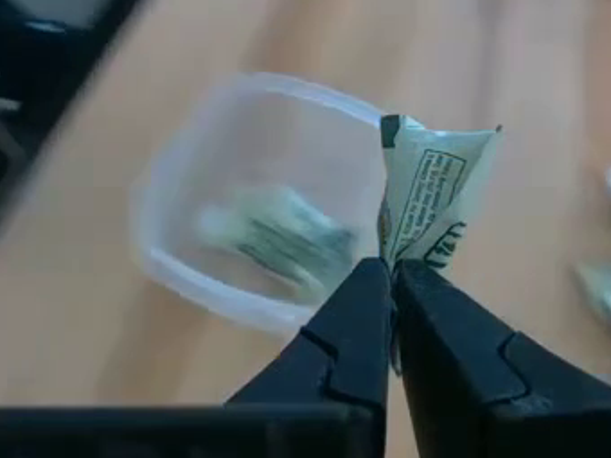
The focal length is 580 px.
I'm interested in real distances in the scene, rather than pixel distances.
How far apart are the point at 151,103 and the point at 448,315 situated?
0.751ft

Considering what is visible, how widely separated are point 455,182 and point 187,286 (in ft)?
0.328

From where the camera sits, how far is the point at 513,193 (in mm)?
259

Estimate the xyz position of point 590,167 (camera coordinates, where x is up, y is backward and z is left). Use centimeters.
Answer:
(2.9, -26.6, -13.5)

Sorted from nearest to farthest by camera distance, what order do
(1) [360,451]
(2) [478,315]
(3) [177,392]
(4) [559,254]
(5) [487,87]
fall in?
(1) [360,451]
(2) [478,315]
(3) [177,392]
(4) [559,254]
(5) [487,87]

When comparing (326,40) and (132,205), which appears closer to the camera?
(132,205)

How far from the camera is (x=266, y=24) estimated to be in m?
0.306

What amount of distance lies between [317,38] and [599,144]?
0.497ft

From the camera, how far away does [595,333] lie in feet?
0.747

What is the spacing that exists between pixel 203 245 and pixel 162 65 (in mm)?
105

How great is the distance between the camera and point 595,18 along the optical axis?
316 millimetres

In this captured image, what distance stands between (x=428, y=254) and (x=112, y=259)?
0.543 feet

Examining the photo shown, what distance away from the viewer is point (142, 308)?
0.757 feet

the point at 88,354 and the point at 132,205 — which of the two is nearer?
the point at 88,354

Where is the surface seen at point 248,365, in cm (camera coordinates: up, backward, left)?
(-5.0, -22.1, 2.0)

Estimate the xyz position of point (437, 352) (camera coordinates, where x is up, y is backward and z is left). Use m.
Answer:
(-0.016, -0.077, -0.017)

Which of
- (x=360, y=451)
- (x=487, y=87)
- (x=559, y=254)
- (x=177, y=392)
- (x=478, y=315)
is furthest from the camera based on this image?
(x=487, y=87)

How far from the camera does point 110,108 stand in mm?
276

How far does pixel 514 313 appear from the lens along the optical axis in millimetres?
231

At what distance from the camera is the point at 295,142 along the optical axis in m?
0.269

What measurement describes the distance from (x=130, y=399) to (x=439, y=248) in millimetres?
148

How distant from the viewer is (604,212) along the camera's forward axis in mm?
254

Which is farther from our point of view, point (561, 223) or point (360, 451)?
point (561, 223)
